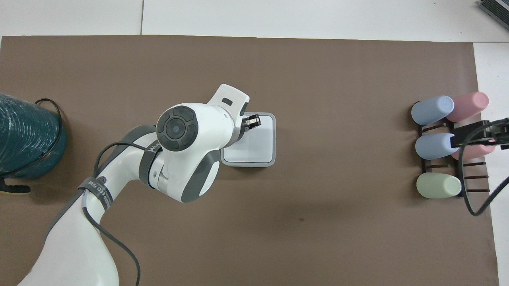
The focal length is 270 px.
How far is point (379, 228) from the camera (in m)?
0.85
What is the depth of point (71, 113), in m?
0.89
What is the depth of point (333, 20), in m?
0.95
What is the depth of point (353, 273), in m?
0.83
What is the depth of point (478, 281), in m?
0.82
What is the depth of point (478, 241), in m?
0.85
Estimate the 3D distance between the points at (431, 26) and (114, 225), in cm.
123.4
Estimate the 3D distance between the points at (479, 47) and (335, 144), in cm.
60.9
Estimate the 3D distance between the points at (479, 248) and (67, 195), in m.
1.29
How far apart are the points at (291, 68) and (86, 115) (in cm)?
69.3
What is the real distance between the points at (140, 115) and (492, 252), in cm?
119.1
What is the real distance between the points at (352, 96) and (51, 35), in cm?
104.6
